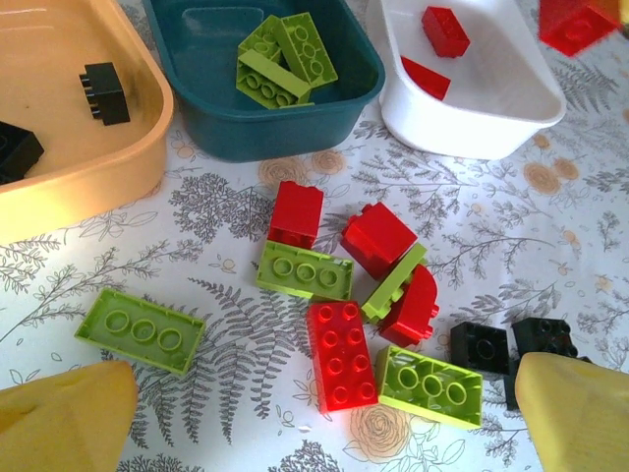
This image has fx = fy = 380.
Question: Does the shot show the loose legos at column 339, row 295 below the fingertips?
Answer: no

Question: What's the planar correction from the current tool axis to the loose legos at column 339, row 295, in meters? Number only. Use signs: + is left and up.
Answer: -0.012, -0.077

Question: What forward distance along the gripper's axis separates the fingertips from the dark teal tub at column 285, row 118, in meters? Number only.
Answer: 0.194

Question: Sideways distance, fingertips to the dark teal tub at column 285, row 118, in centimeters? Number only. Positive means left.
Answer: 2.4

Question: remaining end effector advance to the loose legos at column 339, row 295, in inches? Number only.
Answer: 5.8

